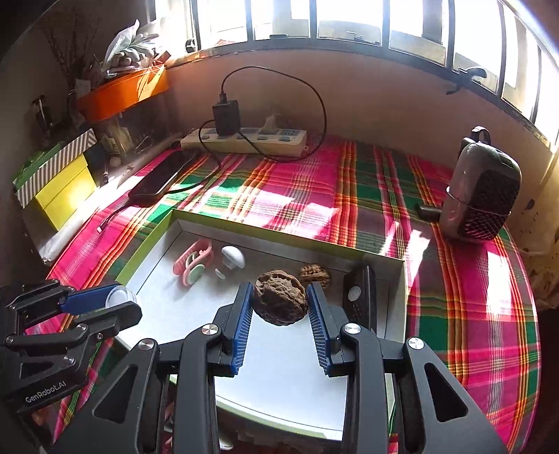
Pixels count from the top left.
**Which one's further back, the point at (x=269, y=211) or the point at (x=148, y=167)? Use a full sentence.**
Of the two, the point at (x=269, y=211) and the point at (x=148, y=167), the farther is the point at (x=148, y=167).

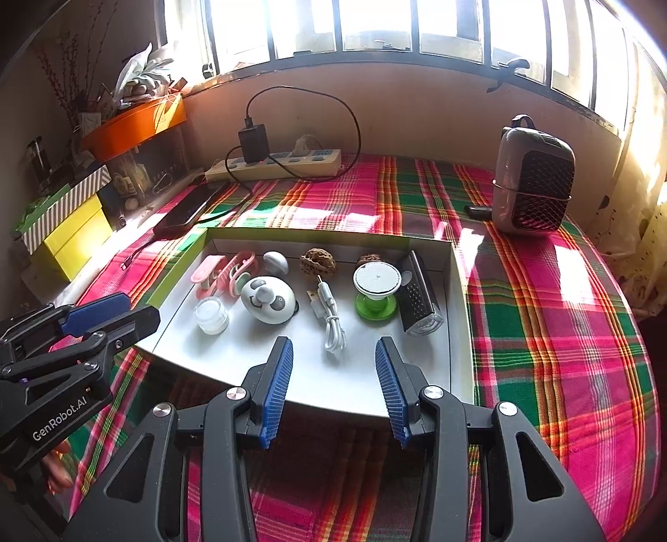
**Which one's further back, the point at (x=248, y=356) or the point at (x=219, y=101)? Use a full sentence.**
Of the two, the point at (x=248, y=356) and the point at (x=219, y=101), the farther is the point at (x=219, y=101).

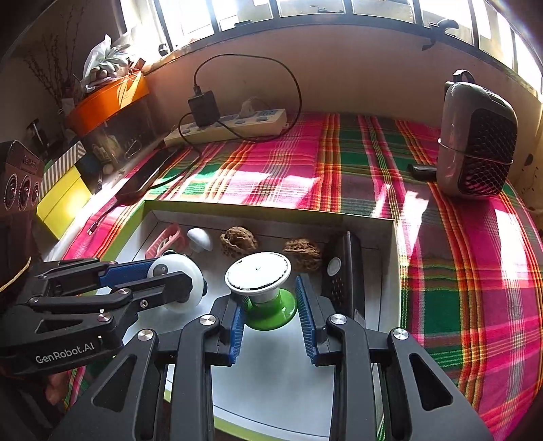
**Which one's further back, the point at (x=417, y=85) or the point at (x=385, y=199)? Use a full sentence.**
Of the two, the point at (x=417, y=85) and the point at (x=385, y=199), the farther is the point at (x=417, y=85).

